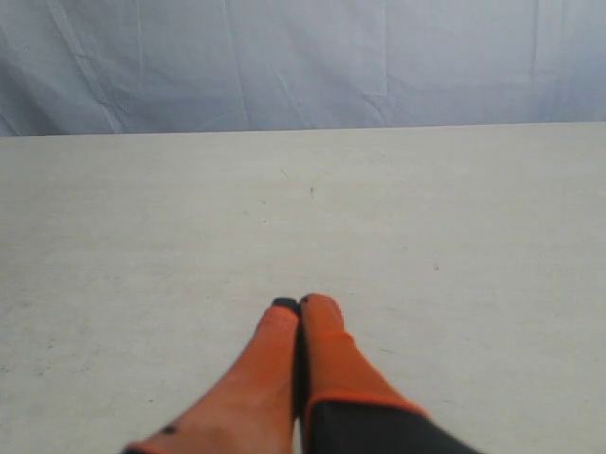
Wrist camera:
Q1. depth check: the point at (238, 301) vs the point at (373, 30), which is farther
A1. point at (373, 30)

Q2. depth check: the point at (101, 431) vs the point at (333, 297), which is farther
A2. point at (333, 297)

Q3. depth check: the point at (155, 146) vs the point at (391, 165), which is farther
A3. point at (155, 146)

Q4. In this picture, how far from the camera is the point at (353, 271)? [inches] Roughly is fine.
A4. 17

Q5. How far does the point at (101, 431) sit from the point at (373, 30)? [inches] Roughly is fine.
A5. 26

